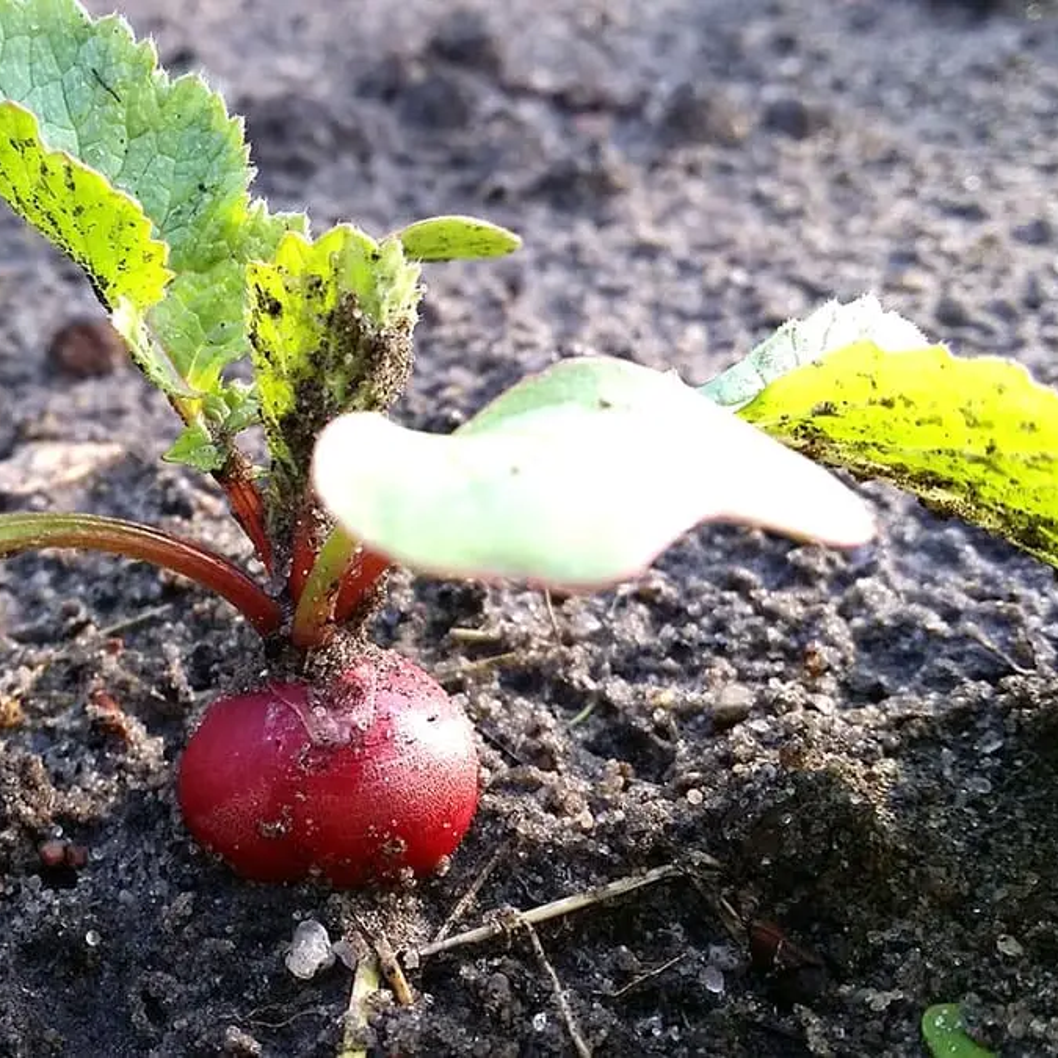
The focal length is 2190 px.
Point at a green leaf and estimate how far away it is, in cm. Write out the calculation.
Pixel: (572, 478)
Edge pixels: (317, 486), (855, 494)
Apparent span = sqrt((855 - 317)^2 + (494 - 486)^2) = 538 px
Physical span ≈ 3.3 cm
Distance = focal length * physical span / apparent span = 2190 * 3.3 / 538 = 13.4 cm
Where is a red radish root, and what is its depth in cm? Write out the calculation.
Pixel: (333, 775)
Edge pixels: (179, 793), (477, 756)
Apparent span = sqrt((477 - 179)^2 + (793 - 756)^2) = 300 px
Physical span ≈ 2.3 cm
Distance = focal length * physical span / apparent span = 2190 * 2.3 / 300 = 16.8 cm
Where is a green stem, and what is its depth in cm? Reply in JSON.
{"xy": [115, 543], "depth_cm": 17.7}
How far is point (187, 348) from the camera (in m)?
0.184
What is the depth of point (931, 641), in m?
0.201
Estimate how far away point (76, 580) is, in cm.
22.2
